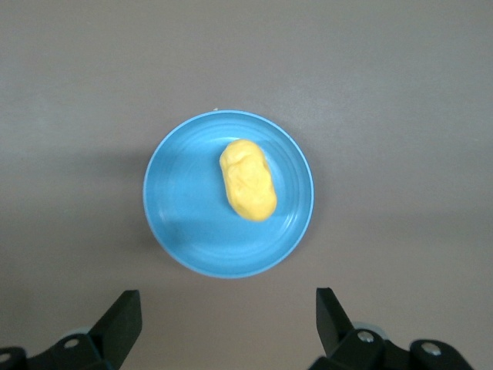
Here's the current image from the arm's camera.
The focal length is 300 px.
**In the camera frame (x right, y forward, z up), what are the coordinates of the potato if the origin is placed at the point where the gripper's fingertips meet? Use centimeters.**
(1.0, 14.6, 6.9)

